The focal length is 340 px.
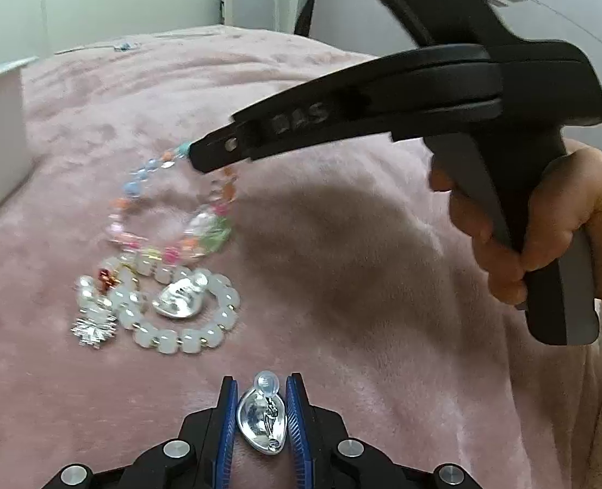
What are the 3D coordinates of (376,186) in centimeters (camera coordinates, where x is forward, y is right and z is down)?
(23.4, 5.4, -4.2)

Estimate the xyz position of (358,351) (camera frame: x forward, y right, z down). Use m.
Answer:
(0.146, 0.027, 0.048)

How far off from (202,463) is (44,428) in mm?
77

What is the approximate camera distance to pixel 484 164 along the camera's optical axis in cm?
10.6

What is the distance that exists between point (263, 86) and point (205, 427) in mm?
368

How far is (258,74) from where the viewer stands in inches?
15.29

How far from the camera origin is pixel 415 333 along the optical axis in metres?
0.16

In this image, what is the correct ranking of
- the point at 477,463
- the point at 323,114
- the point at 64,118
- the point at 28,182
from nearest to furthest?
1. the point at 323,114
2. the point at 477,463
3. the point at 28,182
4. the point at 64,118

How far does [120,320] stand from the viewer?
0.417 feet

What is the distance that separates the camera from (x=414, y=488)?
0.06 metres

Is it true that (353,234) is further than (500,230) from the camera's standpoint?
Yes

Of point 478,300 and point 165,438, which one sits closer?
point 165,438

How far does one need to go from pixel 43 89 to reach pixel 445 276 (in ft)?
1.68

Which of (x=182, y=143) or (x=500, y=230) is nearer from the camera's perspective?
(x=500, y=230)

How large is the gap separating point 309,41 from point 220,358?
0.65 metres

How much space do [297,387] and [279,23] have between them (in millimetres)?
1976

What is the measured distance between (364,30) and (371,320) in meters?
1.78

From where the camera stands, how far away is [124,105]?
0.29m

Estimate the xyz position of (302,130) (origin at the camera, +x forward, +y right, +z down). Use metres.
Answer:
(0.098, 0.001, -0.035)

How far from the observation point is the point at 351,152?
0.26 m

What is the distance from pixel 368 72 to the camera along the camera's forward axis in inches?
2.93

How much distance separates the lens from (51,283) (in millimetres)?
129

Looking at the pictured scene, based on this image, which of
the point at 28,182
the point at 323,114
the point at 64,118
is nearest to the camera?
the point at 323,114
